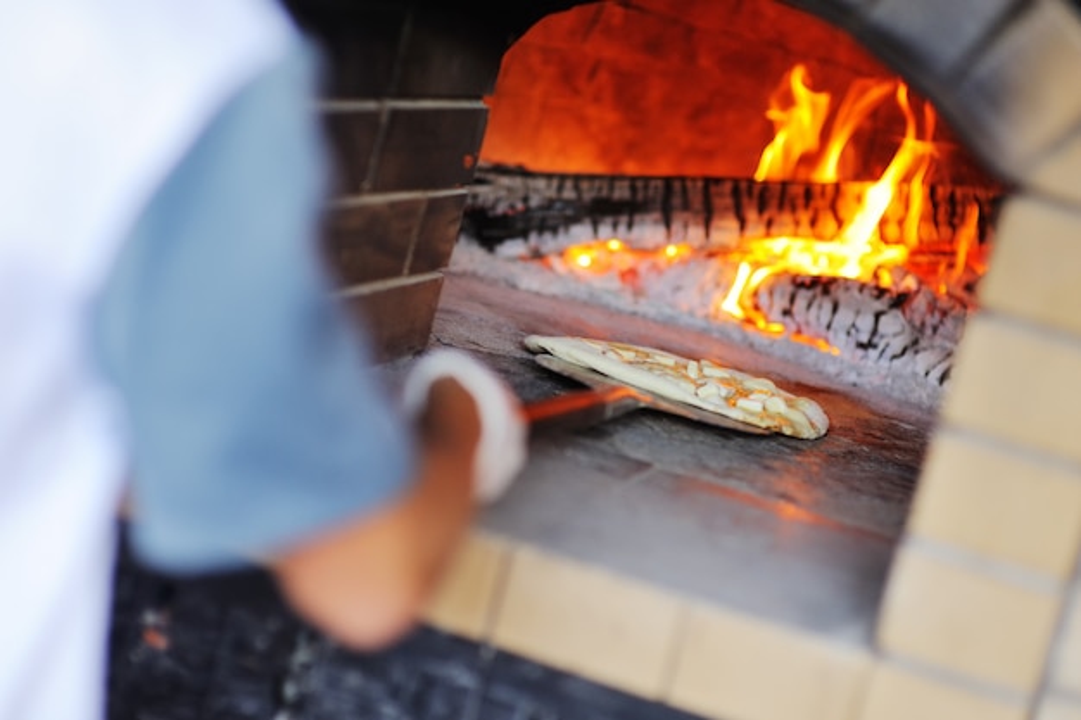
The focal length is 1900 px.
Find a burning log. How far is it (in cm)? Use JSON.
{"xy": [691, 209], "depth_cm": 226.6}
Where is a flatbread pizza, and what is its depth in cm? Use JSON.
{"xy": [691, 384], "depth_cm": 164.6}
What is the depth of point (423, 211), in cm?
158.3
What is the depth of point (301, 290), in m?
0.940
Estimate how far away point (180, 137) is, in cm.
93.5
